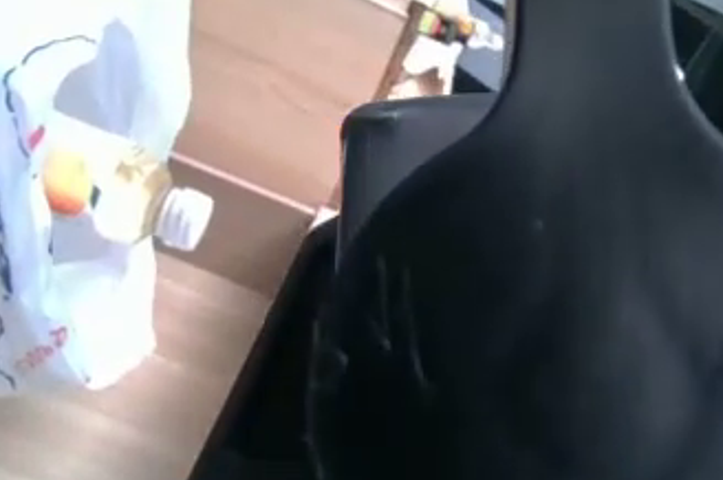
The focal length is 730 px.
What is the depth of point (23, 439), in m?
0.653
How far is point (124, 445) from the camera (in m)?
0.688
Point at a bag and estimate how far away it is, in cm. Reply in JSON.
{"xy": [20, 29], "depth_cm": 34.7}
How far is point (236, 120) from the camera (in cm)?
86.2
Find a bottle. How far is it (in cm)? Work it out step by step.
Position in the image: (113, 194)
Edge pixels: (106, 238), (137, 146)
Size in pixels = √((137 - 106)² + (238 - 146)²) = 97 px
Physical size ≈ 6.1 cm
Depth = focal length × physical size / size in pixels = 730 × 6.1 / 97 = 45.9 cm
